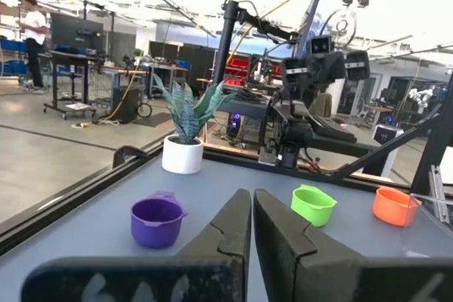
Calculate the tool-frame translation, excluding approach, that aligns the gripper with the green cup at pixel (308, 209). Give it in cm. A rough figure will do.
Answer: Right: 13 cm and down: 21 cm
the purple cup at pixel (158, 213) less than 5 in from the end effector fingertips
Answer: No
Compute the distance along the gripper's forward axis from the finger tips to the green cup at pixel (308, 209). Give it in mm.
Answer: 326 mm
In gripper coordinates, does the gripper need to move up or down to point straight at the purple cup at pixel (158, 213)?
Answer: Down
